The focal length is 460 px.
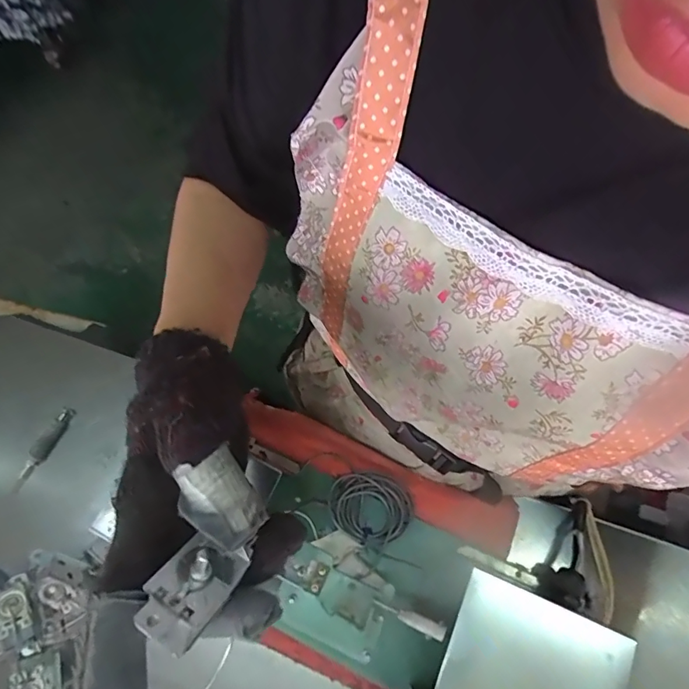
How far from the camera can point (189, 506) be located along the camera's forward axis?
0.21 metres

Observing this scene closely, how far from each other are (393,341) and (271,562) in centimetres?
14.1

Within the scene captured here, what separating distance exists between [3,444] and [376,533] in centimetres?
44.9

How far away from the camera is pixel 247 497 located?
21.5 cm

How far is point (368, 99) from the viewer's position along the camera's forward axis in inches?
8.44

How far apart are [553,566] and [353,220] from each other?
0.39m

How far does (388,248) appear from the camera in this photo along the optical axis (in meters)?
0.25

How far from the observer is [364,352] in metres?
0.31

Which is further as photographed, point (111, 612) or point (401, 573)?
point (401, 573)

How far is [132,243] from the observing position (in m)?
1.64

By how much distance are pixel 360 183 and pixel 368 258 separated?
40 mm

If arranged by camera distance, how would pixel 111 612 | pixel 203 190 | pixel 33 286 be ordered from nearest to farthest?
pixel 111 612 < pixel 203 190 < pixel 33 286

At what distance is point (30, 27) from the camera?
5.250 feet

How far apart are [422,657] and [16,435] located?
51.1cm

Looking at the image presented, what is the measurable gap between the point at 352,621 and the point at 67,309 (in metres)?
1.63

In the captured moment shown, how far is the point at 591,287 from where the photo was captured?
210mm

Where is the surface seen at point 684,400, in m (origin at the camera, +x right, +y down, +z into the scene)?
(0.157, 0.026, 0.212)

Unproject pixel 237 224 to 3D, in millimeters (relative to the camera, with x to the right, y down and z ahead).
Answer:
(-85, -95, 365)

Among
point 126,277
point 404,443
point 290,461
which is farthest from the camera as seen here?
point 126,277

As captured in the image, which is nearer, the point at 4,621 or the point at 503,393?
the point at 503,393

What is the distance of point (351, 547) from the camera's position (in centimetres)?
43.4

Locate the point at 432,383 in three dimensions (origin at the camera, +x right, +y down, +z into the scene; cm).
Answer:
(5.5, 2.4, 28.8)
